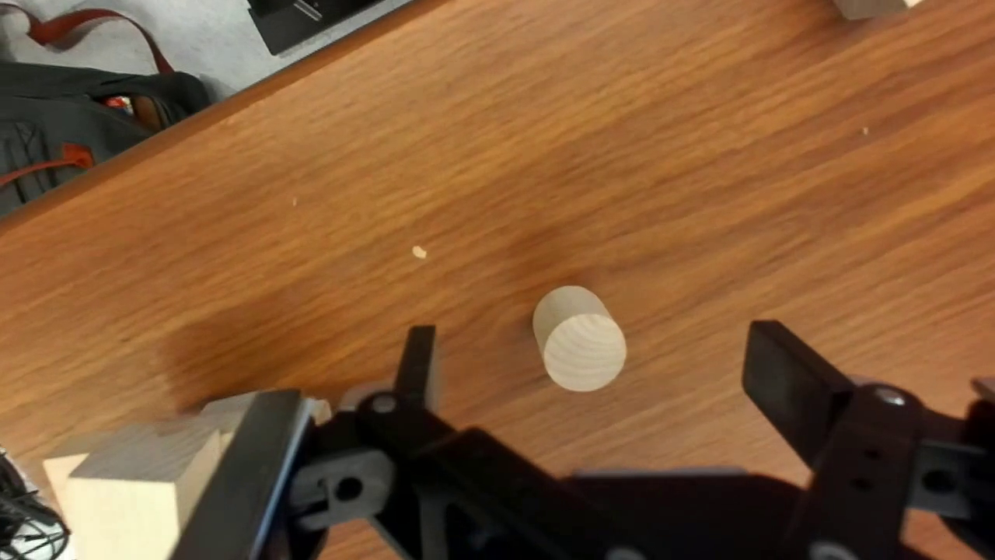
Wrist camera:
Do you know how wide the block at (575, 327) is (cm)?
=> Maybe 2.8 cm.
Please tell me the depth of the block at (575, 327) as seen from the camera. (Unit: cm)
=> 19.1 cm, roughly.
